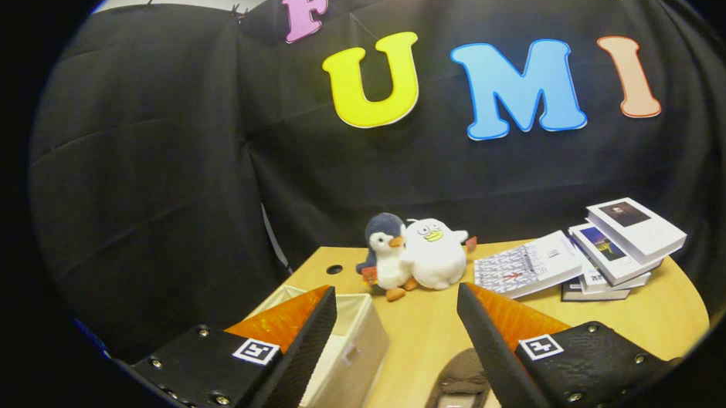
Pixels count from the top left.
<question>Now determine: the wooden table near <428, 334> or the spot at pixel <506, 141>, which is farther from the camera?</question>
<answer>the spot at pixel <506, 141></answer>
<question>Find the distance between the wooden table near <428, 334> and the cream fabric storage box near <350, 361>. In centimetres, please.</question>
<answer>around 22.2 cm</answer>
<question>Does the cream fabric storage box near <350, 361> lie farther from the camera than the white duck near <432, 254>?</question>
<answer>no</answer>
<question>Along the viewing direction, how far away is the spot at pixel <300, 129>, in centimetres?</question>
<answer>around 87.4 cm</answer>
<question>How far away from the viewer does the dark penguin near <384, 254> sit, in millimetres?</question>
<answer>around 581 mm</answer>
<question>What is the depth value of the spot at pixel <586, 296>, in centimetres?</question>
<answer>around 32.5 cm</answer>
